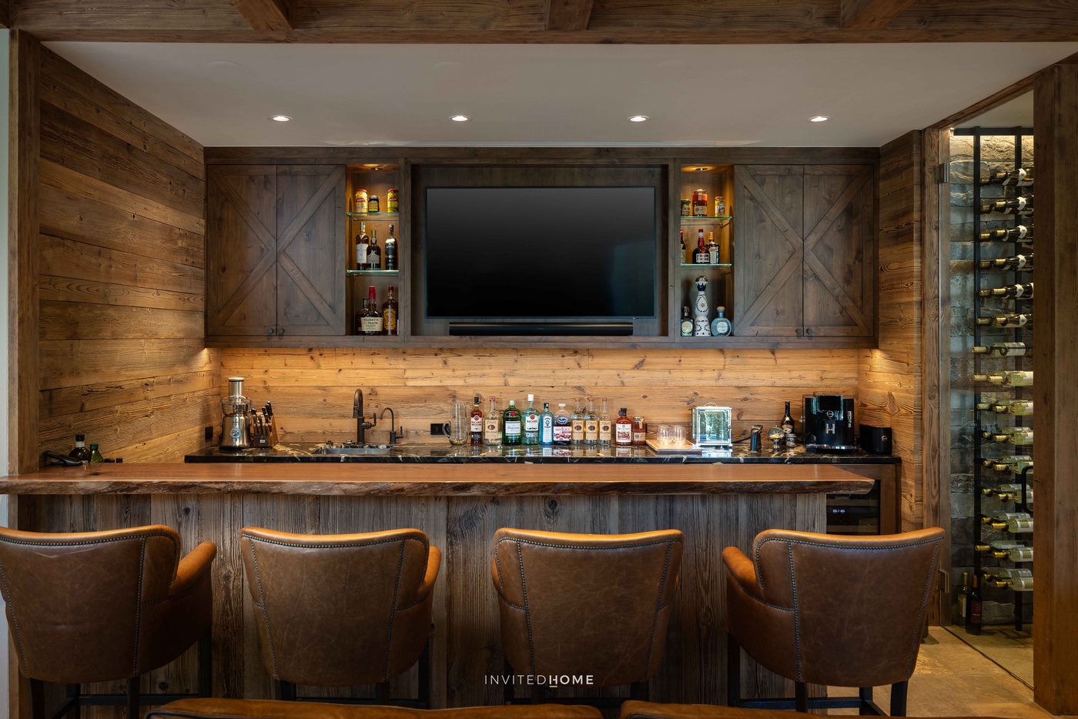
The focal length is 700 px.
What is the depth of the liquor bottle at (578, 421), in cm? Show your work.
Edge pixels: (577, 397), (577, 444)
Physical span ≈ 28.5 cm
Span in pixels = 444 - 397 = 47 px
Distance = focal length × physical span / span in pixels = 700 × 28.5 / 47 = 424.5 cm
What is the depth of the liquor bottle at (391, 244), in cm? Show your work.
Edge pixels: (391, 224), (391, 270)
Physical span ≈ 27.0 cm
Span in pixels = 270 - 224 = 46 px
Distance = focal length × physical span / span in pixels = 700 × 27.0 / 46 = 410.9 cm
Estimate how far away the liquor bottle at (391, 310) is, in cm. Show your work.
Edge pixels: (390, 285), (389, 335)
Physical span ≈ 29.6 cm
Span in pixels = √((390 - 389)² + (335 - 285)²) = 50 px
Distance = focal length × physical span / span in pixels = 700 × 29.6 / 50 = 414.4 cm
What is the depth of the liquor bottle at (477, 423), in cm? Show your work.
Edge pixels: (477, 395), (476, 446)
Physical span ≈ 30.8 cm
Span in pixels = √((477 - 476)² + (446 - 395)²) = 51 px
Distance = focal length × physical span / span in pixels = 700 × 30.8 / 51 = 422.7 cm
